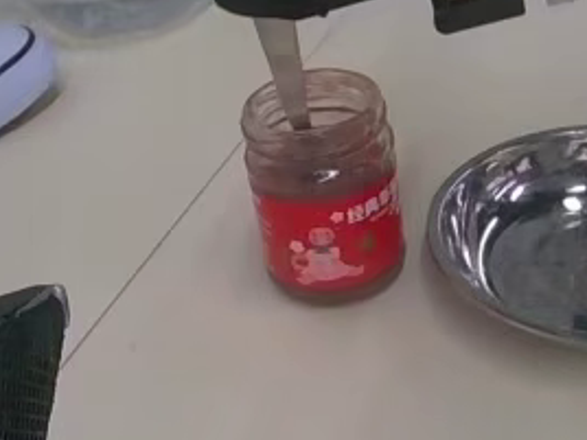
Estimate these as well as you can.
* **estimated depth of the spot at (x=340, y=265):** 33cm
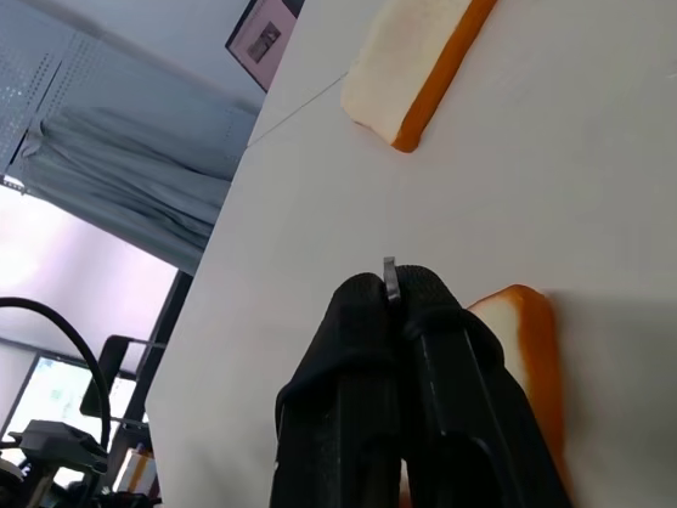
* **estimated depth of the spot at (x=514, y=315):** 13cm
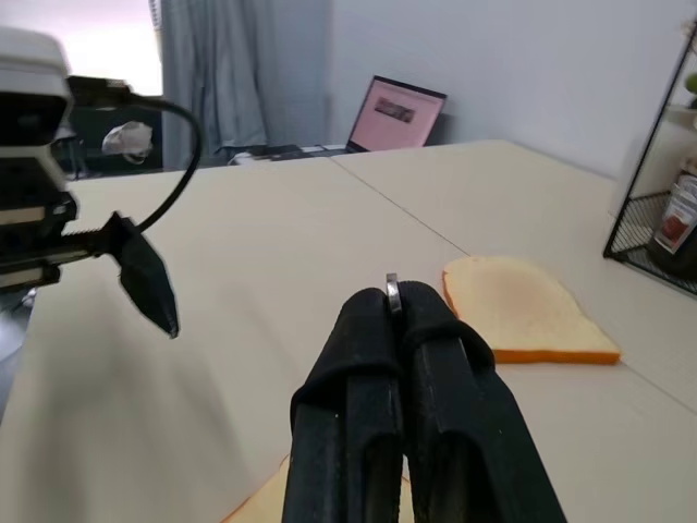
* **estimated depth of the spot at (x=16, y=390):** 26cm
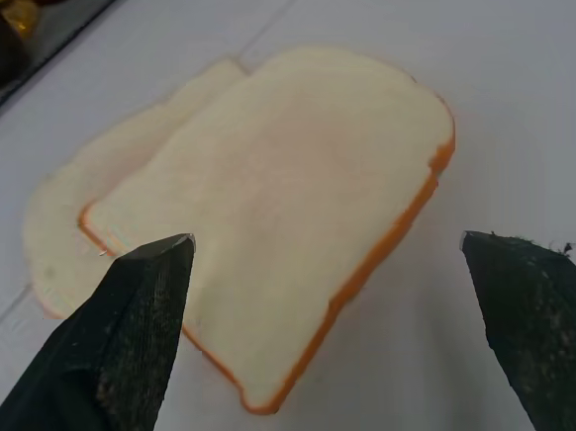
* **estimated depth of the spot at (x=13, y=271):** 20cm
